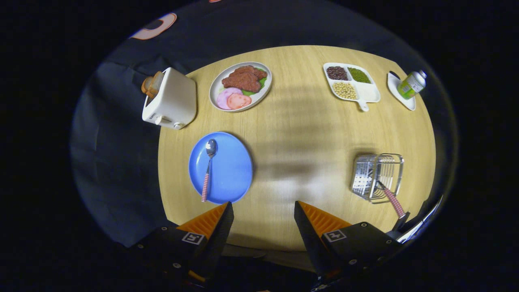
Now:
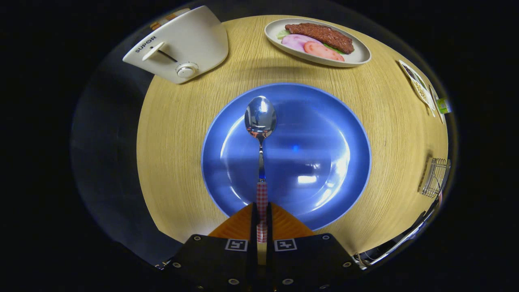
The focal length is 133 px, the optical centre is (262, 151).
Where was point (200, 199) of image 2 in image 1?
[190, 188]
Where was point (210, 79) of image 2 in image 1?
[191, 127]
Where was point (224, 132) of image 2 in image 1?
[195, 155]
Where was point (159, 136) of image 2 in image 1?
[171, 158]
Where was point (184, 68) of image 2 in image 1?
[176, 125]
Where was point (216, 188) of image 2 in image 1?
[192, 179]
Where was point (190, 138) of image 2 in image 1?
[185, 159]
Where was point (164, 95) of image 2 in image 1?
[171, 135]
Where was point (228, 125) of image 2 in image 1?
[196, 152]
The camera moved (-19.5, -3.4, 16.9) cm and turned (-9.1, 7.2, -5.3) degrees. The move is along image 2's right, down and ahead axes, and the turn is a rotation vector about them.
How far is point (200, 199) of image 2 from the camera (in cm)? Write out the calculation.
In image 1: (190, 188)
Lens distortion: too large to triangulate
Estimated depth ≈ 19.6 cm
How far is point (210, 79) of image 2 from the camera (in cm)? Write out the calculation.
In image 1: (191, 127)
Lens distortion: too large to triangulate
Estimated depth ≈ 18.4 cm
